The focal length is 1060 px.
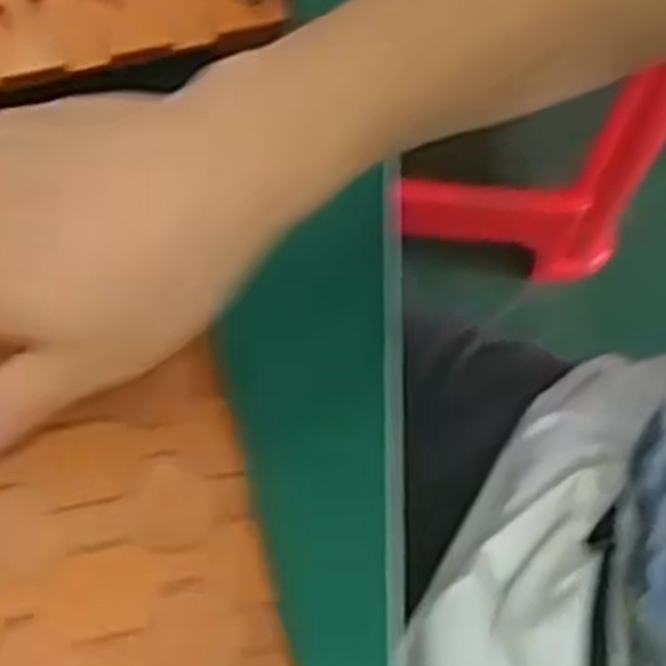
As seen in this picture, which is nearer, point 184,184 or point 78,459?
point 184,184

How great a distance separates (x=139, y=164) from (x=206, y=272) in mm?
37

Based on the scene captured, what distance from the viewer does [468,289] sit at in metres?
1.17

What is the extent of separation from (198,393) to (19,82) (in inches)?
4.87

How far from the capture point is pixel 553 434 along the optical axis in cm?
47.9

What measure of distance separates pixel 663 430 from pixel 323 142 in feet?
0.54

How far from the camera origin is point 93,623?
316 mm

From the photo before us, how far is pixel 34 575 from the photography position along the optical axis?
1.036 ft

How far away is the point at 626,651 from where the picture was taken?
38.5 centimetres

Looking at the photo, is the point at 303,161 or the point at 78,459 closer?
the point at 303,161

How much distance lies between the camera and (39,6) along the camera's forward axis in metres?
0.36

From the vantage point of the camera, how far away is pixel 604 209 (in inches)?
42.11

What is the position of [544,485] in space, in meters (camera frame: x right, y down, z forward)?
(0.087, 0.064, 0.466)

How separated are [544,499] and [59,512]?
0.22m

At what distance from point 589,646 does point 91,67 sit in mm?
278

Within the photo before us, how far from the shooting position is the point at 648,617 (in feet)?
1.24

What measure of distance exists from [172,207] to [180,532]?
0.340ft

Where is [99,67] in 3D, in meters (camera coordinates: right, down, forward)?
(-0.082, -0.093, 0.359)

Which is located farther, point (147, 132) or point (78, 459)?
point (78, 459)

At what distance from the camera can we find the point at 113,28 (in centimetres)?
36.2

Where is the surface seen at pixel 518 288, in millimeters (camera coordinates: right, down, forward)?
(196, -50, 1183)
